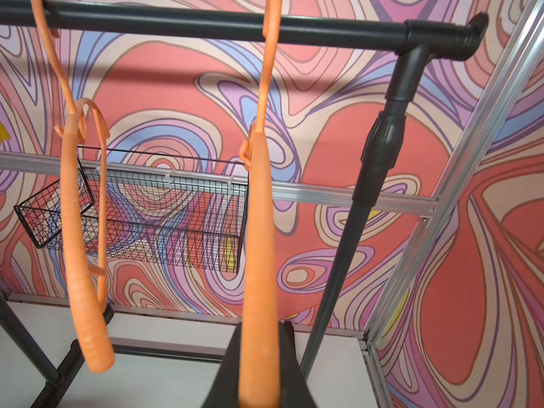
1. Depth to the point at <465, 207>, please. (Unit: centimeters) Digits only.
47.0
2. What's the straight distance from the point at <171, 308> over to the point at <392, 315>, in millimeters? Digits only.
686
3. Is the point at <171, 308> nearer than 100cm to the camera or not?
Yes.
